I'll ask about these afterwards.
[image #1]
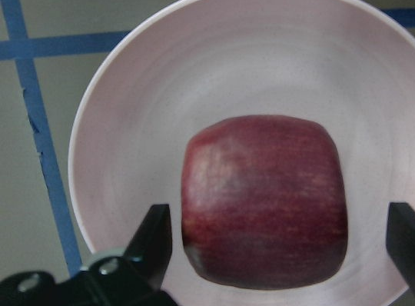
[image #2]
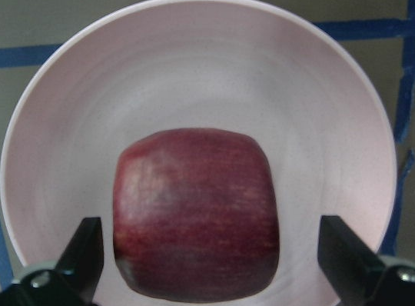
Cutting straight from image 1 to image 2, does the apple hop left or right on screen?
left

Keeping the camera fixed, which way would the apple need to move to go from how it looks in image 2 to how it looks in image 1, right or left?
right

